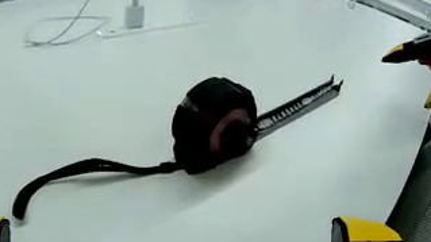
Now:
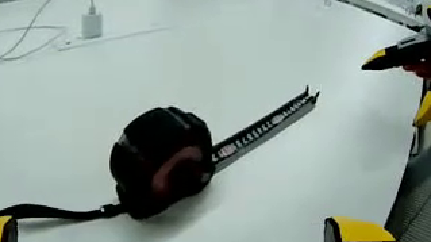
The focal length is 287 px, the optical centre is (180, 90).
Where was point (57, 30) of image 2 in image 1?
[100, 20]
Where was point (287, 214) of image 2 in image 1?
[316, 177]
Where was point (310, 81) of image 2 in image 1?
[335, 71]
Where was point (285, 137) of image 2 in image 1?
[313, 117]
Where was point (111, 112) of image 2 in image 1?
[156, 96]
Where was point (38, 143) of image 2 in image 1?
[95, 114]
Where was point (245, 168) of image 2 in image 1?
[279, 139]
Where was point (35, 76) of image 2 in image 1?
[85, 59]
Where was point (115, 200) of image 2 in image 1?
[172, 158]
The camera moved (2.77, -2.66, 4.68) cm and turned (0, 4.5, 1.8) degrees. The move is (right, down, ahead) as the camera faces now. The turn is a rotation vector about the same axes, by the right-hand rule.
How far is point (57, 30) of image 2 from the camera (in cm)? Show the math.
Same point in image 1: (100, 20)
Lens distortion: too large to triangulate
Depth ~ 62.5 cm
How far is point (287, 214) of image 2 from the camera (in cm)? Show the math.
Same point in image 1: (316, 177)
Lens distortion: too large to triangulate
Depth ~ 23.9 cm
